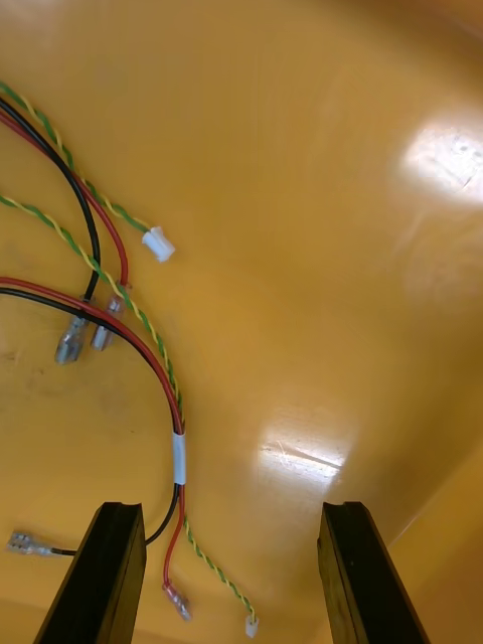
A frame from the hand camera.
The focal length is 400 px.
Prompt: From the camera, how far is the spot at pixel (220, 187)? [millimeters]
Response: 108

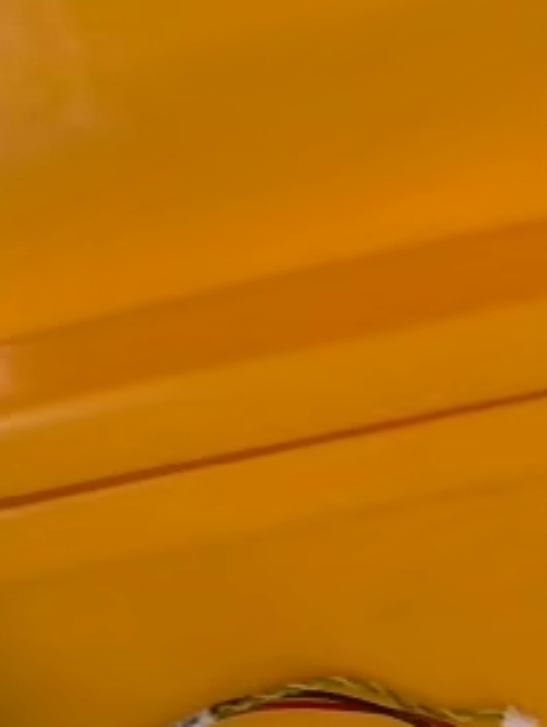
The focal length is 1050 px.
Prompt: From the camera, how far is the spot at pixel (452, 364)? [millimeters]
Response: 175

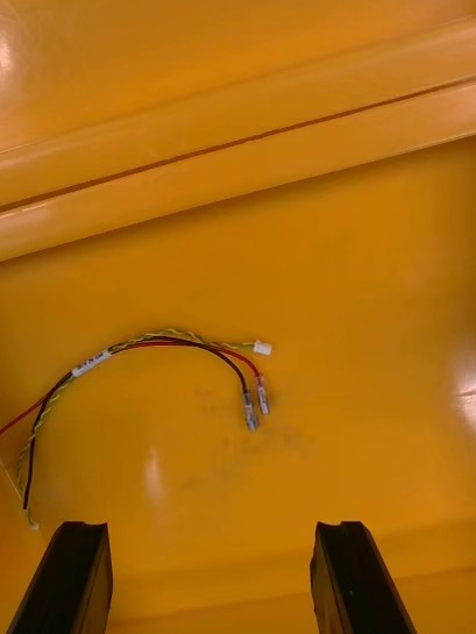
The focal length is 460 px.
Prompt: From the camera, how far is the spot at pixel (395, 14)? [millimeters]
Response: 183

